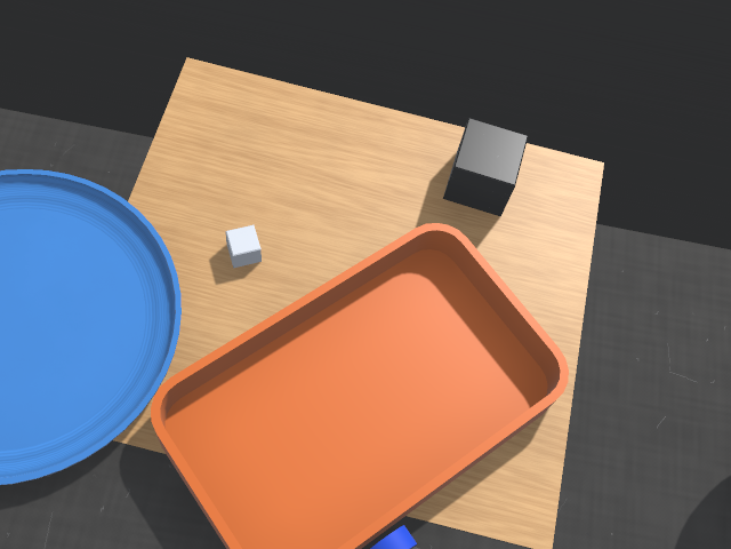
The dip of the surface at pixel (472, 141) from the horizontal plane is 0°.
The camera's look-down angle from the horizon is 64°.
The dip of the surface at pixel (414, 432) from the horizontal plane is 0°.
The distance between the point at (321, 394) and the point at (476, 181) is 7.3 inches.
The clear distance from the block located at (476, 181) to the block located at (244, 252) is 5.6 inches.
